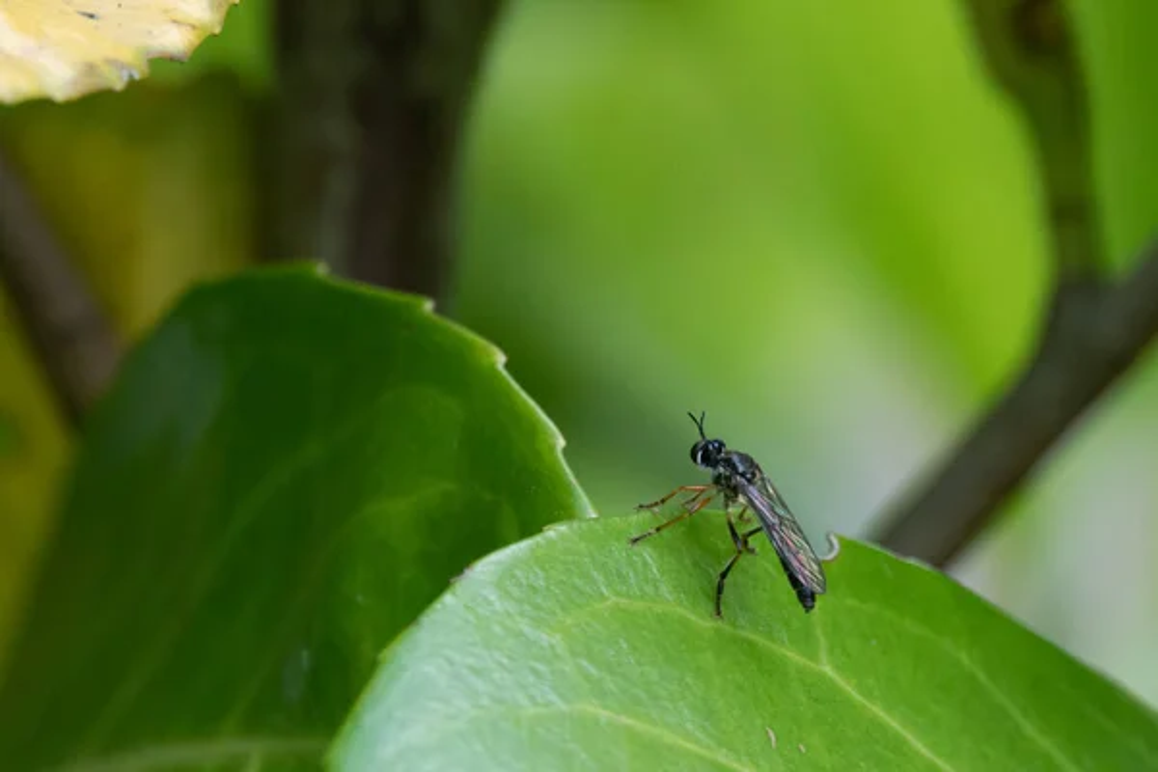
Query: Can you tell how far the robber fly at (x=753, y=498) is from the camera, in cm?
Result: It's 9.8 cm away.
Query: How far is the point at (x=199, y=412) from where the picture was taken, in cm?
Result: Looks like 10.3 cm.
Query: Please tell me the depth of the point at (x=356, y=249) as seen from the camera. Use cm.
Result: 12.2 cm.
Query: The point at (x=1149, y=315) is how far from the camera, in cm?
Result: Around 11.5 cm.
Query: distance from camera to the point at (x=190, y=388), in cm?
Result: Approximately 10.4 cm.
